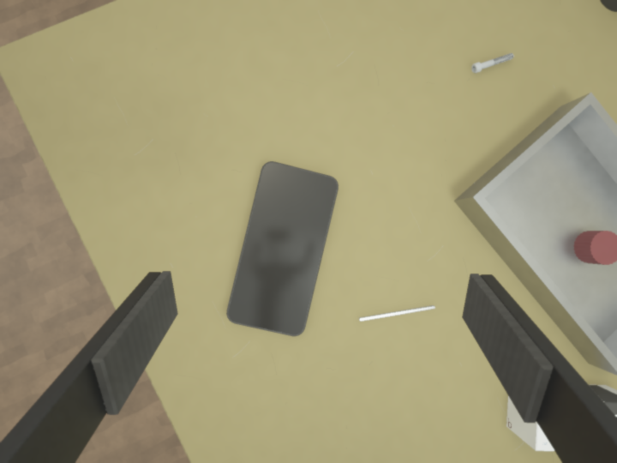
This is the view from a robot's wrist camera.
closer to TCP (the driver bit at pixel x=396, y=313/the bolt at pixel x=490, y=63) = The driver bit.
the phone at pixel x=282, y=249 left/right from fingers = Left: 3.4 centimeters.
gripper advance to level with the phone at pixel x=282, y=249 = 22.8 centimeters.
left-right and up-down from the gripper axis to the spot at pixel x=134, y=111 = Left: 17.7 centimeters, up: 2.8 centimeters.
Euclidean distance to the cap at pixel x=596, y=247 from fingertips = 38.1 centimeters.
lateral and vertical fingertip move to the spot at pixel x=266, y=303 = Left: 4.8 centimeters, down: 14.1 centimeters.
